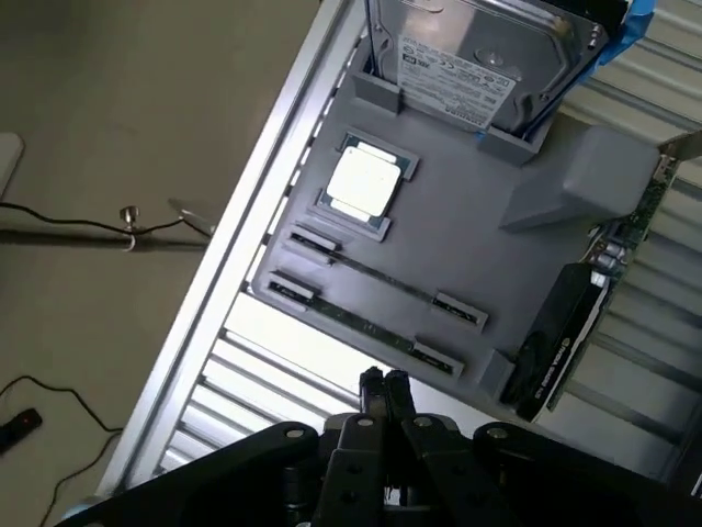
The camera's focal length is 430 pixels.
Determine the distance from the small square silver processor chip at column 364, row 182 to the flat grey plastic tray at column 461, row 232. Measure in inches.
about 3.0 inches
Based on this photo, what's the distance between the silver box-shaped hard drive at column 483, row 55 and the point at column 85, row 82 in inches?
about 57.3 inches
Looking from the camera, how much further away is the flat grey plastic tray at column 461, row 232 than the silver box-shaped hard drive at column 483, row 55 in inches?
about 4.1 inches
